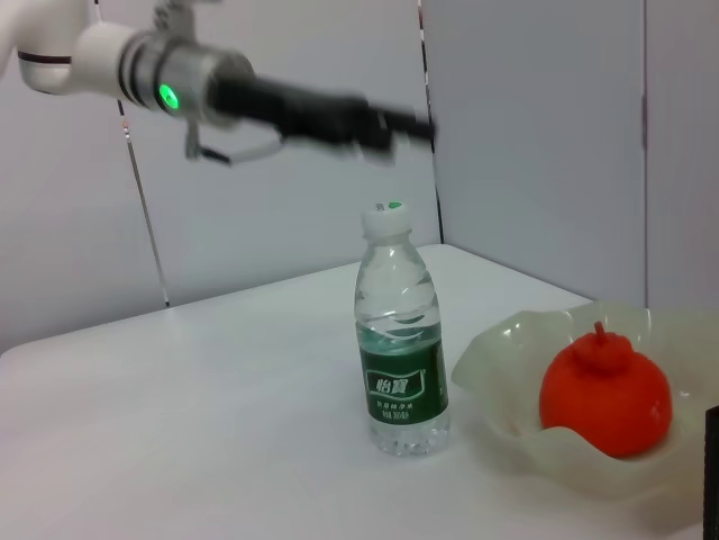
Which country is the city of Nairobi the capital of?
Nairobi is the capital of Kenya.

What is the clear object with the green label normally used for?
It is used for holding drinking water.

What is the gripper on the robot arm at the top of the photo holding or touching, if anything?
It does not appear to be holding or touching anything.

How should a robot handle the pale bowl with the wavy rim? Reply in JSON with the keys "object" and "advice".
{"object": "pale wavy-rimmed bowl", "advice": "Grip the rim gently and keep it level so that what is inside does not roll out."}

I'd like the distance from the camera to the point at (x=495, y=404). Report lengths in mm. Number only.
483

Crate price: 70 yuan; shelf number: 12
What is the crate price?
70 yuan

In this picture, how far from the camera is the bottle at (x=401, y=339)? Report lengths in mm. Number only.
453

Identify the one closer to the camera: the point at (x=307, y=178) or the spot at (x=606, y=388).
spot at (x=606, y=388)

